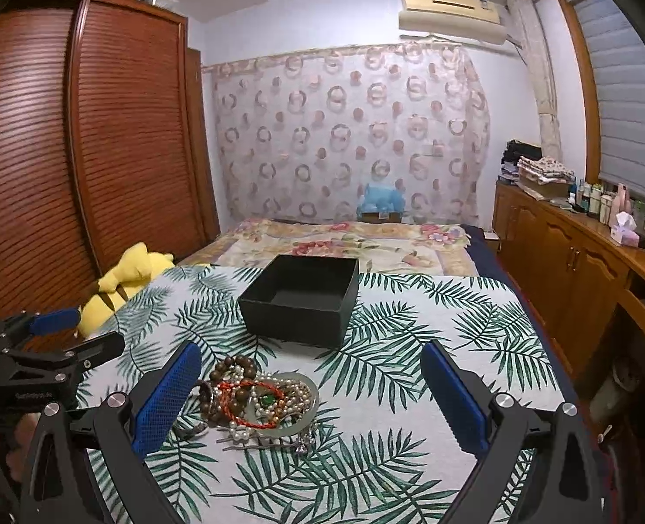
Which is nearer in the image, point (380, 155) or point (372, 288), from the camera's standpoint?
point (372, 288)

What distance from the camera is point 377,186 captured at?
2104 millimetres

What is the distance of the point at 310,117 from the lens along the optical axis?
1.950 meters

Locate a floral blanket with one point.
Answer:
(348, 240)

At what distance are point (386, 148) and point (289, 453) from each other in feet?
7.008

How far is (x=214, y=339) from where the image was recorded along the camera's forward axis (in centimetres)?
33.2

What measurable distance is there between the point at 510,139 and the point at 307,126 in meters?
1.697

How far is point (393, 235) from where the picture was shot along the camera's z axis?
138.6 cm

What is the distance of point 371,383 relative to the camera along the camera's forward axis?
258mm

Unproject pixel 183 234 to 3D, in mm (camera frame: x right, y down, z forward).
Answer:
(-736, -147, 1285)

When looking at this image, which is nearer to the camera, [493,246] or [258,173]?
[493,246]

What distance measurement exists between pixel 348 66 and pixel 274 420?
7.458ft

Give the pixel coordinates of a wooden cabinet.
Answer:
[575, 271]

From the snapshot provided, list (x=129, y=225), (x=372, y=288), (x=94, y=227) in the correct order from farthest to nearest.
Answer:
(x=129, y=225) > (x=94, y=227) > (x=372, y=288)

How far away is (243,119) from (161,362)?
89.34 inches

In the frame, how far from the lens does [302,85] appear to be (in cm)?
183.7

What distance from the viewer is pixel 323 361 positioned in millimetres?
292

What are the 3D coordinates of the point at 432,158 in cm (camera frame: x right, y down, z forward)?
(87.3, -81.9, 188.6)

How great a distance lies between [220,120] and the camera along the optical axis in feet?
6.784
